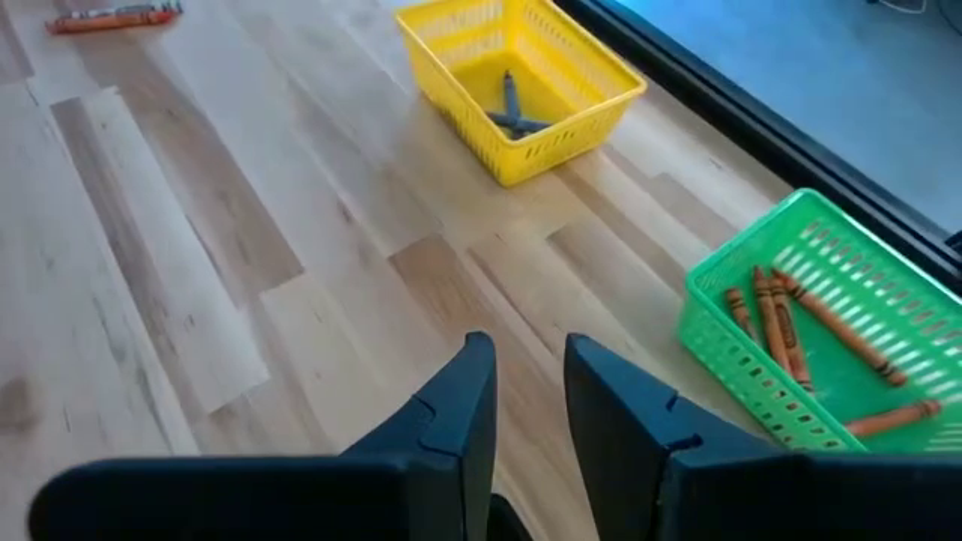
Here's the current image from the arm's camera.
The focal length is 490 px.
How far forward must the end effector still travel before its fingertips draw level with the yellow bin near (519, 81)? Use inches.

12.8 inches.

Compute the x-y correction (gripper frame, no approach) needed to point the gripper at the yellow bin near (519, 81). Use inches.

Right by 0.5 inches and up by 2.4 inches.

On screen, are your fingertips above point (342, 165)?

No.

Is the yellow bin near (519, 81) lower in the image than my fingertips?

No.

